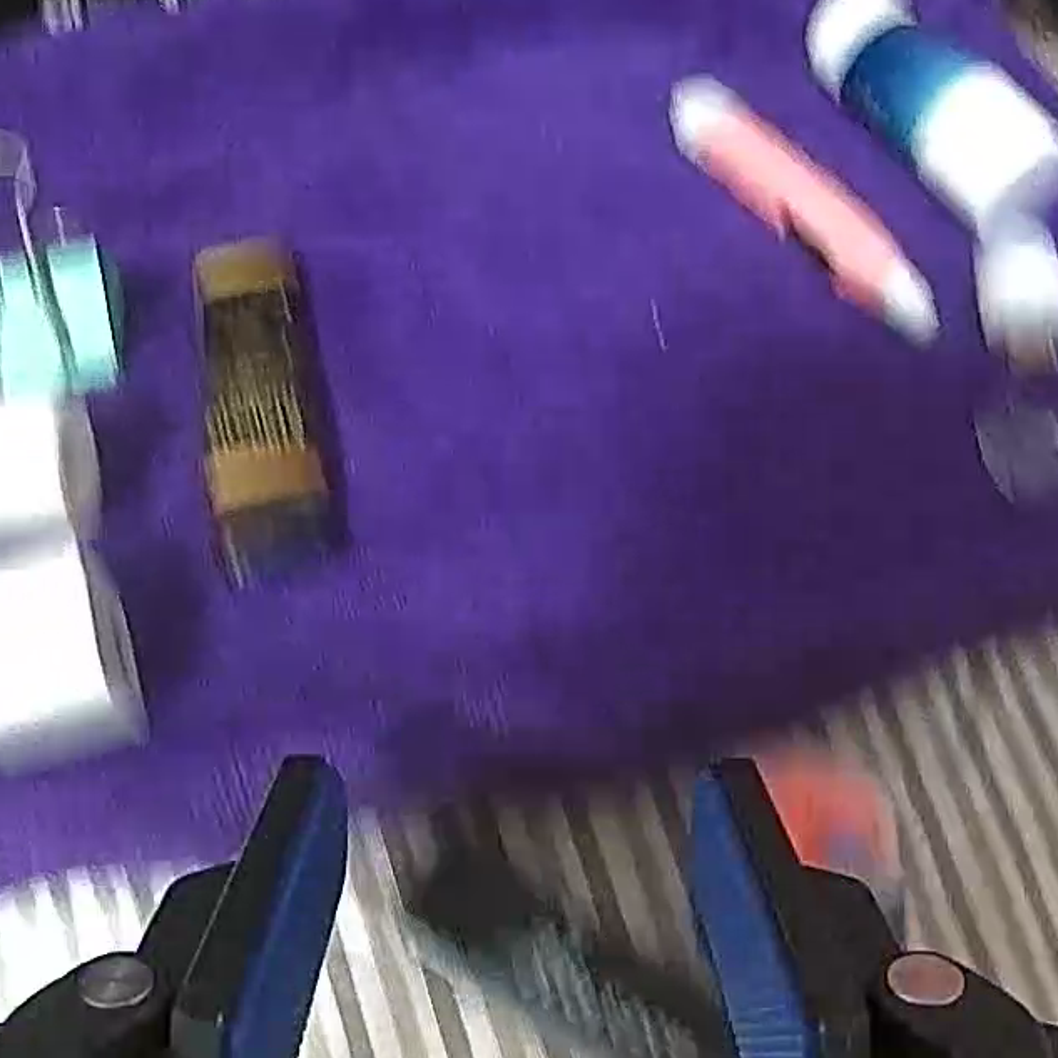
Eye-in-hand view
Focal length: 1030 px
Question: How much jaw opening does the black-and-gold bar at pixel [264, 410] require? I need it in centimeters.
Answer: Probably around 2.4 cm.

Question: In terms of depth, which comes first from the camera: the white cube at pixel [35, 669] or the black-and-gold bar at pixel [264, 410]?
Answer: The white cube is the nearer one.

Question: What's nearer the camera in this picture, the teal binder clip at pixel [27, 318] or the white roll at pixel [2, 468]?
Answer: The white roll is closest.

